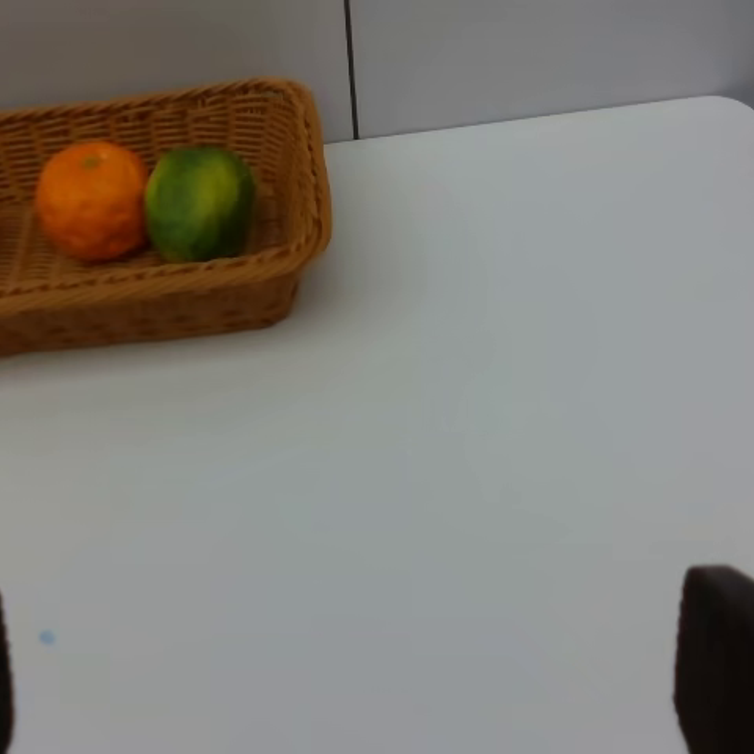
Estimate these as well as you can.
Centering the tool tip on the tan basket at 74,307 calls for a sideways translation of 128 millimetres left.
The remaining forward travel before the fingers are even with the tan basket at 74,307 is 383 millimetres.
